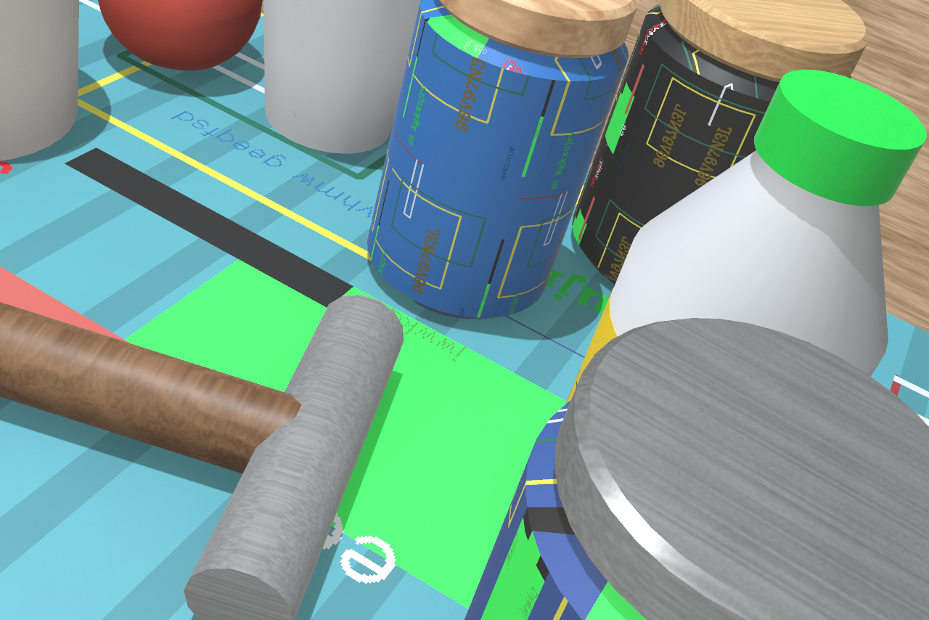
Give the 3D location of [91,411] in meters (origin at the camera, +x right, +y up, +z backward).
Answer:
(-0.100, -0.027, -0.287)

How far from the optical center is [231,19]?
17.13 inches

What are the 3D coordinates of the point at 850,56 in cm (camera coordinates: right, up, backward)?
(12.7, 8.3, -35.4)

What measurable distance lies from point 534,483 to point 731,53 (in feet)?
0.703

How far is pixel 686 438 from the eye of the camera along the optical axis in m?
0.171

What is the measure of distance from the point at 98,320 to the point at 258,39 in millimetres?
212

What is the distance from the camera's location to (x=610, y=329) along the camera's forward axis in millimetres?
243

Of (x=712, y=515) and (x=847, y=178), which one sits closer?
(x=712, y=515)

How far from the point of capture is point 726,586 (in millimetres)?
149

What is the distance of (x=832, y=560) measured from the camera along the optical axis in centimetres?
15.8

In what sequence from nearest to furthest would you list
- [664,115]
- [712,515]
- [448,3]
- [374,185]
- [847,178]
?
[712,515]
[847,178]
[448,3]
[664,115]
[374,185]

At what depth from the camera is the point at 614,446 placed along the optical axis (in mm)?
165

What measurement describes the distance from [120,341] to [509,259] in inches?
5.03

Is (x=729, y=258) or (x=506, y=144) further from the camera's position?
(x=506, y=144)

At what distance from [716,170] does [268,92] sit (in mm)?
185

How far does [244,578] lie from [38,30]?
0.219 m

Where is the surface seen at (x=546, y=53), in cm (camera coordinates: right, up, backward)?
(2.4, 7.4, -31.2)

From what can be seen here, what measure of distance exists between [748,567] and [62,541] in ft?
0.610

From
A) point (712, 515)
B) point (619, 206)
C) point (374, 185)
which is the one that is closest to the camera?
point (712, 515)

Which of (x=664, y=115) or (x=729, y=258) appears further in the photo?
(x=664, y=115)

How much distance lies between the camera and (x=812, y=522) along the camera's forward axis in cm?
16.3

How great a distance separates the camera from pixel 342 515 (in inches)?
11.74

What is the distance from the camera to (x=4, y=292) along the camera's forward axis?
1.097ft
